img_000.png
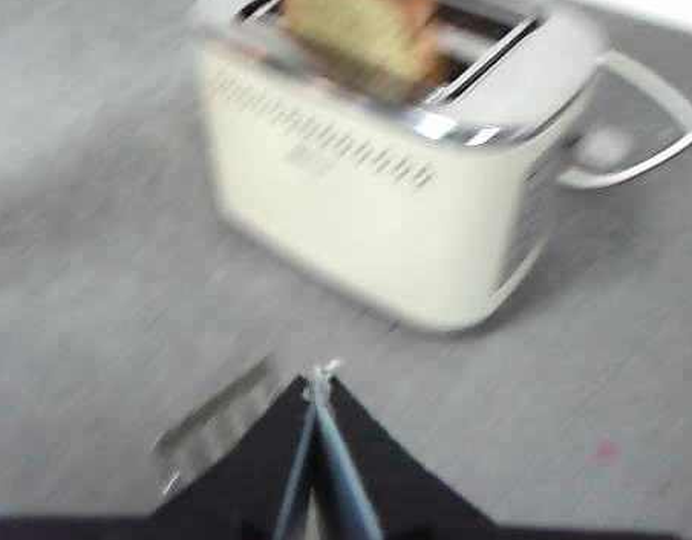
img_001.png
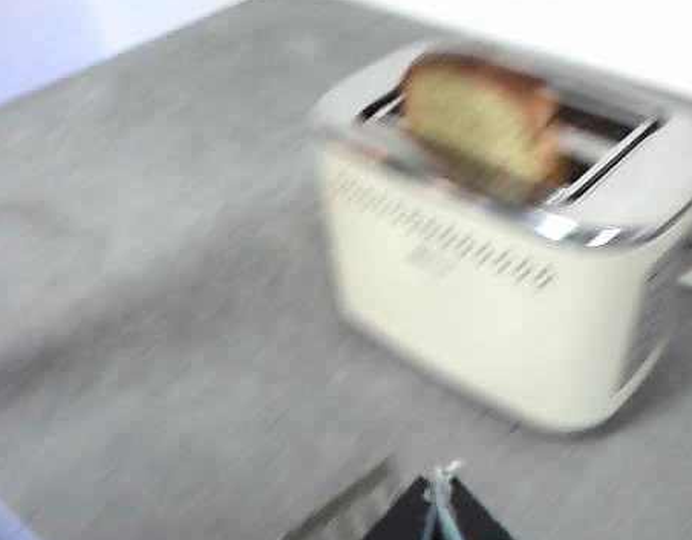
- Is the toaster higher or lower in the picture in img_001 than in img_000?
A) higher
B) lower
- B)
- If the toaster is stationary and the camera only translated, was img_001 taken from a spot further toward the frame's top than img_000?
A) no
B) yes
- B)
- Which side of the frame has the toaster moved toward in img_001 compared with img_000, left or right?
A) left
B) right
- B)
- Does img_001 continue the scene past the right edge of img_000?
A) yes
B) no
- B)
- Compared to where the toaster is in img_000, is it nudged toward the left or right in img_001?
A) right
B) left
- A)
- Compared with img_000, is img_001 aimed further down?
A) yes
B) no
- B)
